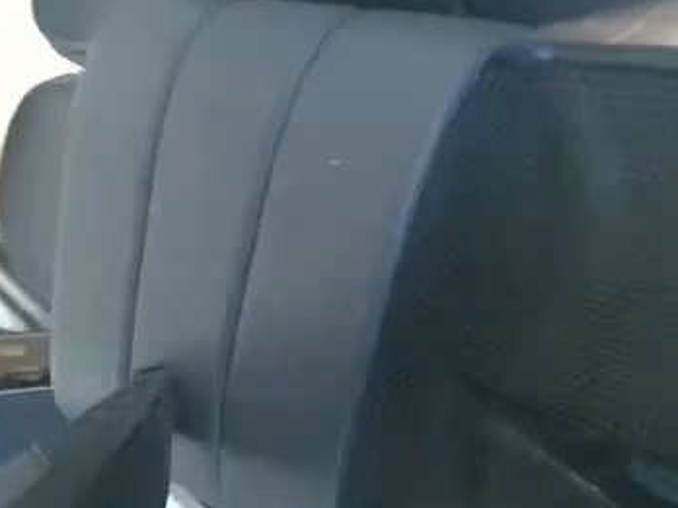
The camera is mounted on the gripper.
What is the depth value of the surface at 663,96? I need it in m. It's roughly 0.087 m from the lens.
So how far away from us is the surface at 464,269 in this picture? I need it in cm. About 9.7 cm.
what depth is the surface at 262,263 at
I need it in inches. About 3.6 in.
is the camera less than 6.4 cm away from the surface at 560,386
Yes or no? No
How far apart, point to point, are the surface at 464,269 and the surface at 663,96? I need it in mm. I'd say 33 mm.
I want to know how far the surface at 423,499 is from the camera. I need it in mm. The depth is 99 mm.
